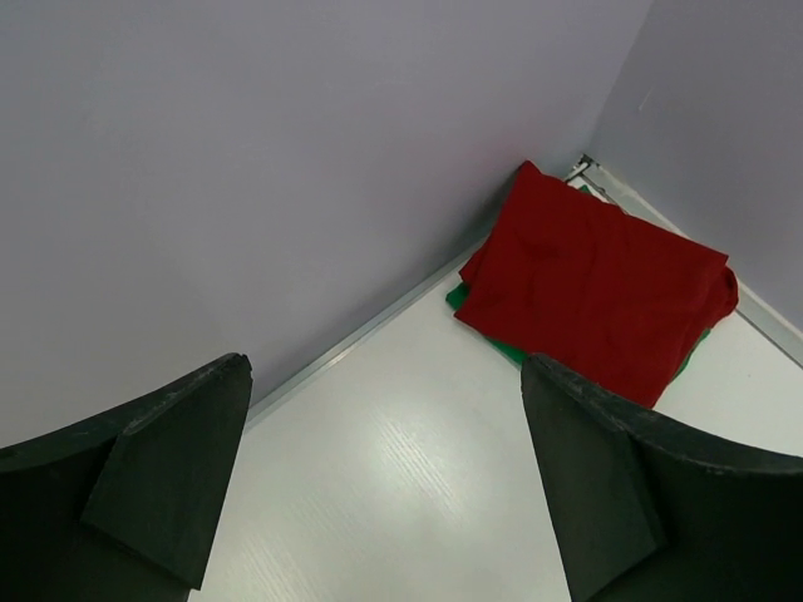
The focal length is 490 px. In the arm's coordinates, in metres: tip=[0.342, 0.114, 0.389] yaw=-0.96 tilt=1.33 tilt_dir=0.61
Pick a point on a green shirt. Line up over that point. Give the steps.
Green shirt: pixel (507, 350)
Where the gripper would land: (395, 482)
Error right in the picture: about 0.119 m
Error up in the picture: about 0.132 m
Picture right, in the arm's axes = (cos(yaw), sin(yaw)) = (cos(-0.96), sin(-0.96)) = (0.574, -0.819)
Picture up, in the arm's axes = (-sin(yaw), cos(yaw)) = (0.819, 0.574)
Move = error right * picture right + error up * picture up = 0.119 * (0.574, -0.819) + 0.132 * (0.819, 0.574) = (0.176, -0.022) m
Goal = tip + move = (0.342, 0.114) + (0.176, -0.022) = (0.518, 0.092) m
Length of the move = sqrt(0.176^2 + (-0.022)^2) = 0.177 m
Already lined up (within 0.02 m)? 0.177 >= 0.02, so no
